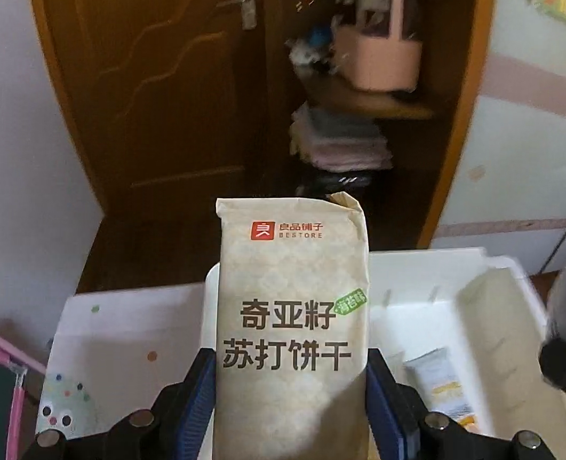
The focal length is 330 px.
How far are the point at 208,84 and the point at 328,80 from each other?
(A) 95 cm (B) 53 cm
Answer: B
What is the depth value of the point at 24,388?
(A) 9 cm (B) 40 cm (C) 19 cm (D) 84 cm
Answer: B
The point at 148,21: less than 50 cm from camera?
(A) Yes (B) No
Answer: B
